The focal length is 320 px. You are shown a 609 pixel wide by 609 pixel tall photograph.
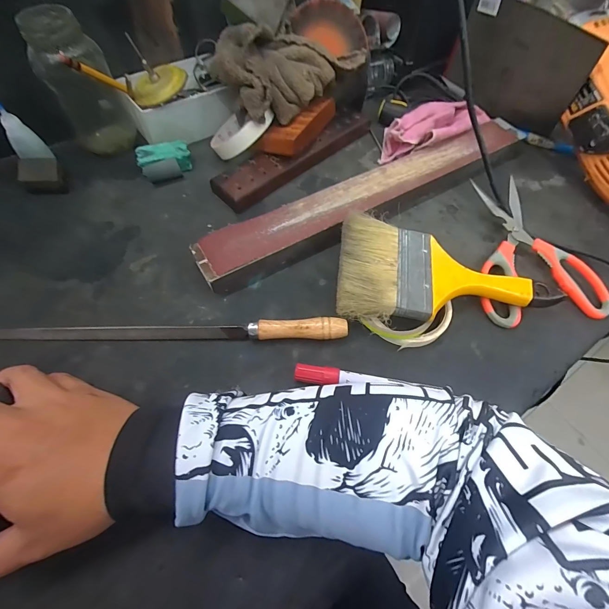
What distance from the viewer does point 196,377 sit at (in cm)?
27.6

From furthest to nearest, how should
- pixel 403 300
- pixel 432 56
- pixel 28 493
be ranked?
pixel 432 56 > pixel 403 300 > pixel 28 493

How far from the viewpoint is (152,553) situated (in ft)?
0.719

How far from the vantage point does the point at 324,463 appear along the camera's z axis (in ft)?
0.608

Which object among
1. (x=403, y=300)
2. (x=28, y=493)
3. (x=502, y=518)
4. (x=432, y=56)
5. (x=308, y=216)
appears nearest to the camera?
(x=502, y=518)

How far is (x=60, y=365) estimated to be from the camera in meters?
0.281

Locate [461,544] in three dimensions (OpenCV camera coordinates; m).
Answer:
(0.077, 0.117, 0.153)

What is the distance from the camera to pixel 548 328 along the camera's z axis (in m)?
0.324

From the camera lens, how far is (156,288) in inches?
12.73

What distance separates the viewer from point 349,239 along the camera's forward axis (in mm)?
312

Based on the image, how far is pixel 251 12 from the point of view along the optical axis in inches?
14.96

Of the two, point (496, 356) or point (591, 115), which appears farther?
point (591, 115)

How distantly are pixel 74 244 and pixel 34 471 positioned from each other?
25.1 cm

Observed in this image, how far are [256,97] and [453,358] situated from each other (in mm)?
348

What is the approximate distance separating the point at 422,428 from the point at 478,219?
31.4 centimetres

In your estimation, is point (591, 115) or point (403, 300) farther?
point (591, 115)

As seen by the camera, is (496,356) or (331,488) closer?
(331,488)

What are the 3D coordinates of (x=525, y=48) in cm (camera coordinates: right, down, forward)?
(29.2, -33.8, 41.6)

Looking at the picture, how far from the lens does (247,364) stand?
11.40 inches

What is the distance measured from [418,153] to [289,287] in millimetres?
259

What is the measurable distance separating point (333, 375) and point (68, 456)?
0.189 meters

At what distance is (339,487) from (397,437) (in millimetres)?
44

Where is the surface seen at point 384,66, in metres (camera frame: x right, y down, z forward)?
(0.127, -0.378, 0.500)
